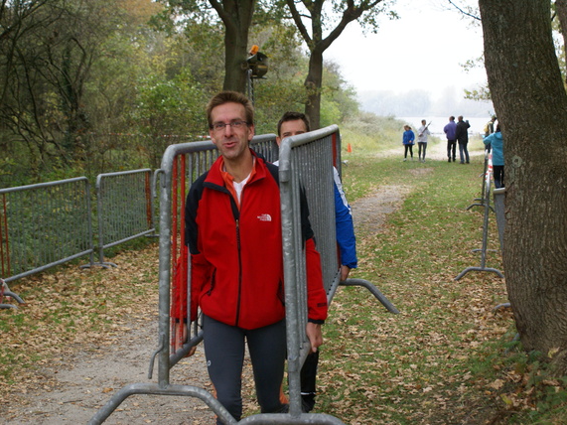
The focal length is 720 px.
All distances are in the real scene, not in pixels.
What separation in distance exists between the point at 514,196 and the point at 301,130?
5.62ft

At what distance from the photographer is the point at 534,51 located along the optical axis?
16.6ft

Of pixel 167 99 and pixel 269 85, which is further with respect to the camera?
pixel 269 85

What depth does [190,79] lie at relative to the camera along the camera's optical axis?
75.8 ft

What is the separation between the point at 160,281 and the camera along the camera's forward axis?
331 centimetres

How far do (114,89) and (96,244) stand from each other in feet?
35.6

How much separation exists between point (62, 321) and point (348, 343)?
10.5ft

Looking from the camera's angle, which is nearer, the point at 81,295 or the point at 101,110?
the point at 81,295

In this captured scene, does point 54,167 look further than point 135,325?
Yes

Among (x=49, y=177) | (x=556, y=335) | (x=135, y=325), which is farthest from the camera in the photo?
(x=49, y=177)

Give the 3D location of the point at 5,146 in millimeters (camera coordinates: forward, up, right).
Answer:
(16596, 1521, -6406)

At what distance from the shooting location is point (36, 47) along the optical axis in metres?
16.9

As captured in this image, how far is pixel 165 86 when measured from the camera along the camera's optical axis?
19.6 meters

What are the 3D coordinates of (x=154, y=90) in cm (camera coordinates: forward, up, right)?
(1909, 322, -342)

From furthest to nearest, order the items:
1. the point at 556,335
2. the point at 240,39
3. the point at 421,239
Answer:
the point at 240,39, the point at 421,239, the point at 556,335

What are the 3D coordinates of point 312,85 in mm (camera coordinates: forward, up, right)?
(27909, 4901, 1115)

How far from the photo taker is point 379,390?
565 centimetres

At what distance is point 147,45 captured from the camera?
129ft

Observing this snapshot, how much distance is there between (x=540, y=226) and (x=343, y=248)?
4.63ft

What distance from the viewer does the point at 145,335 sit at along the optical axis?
7.52m

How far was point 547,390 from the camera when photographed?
4.46 m

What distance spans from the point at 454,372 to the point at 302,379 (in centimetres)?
165

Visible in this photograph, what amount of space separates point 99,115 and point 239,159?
1666 centimetres
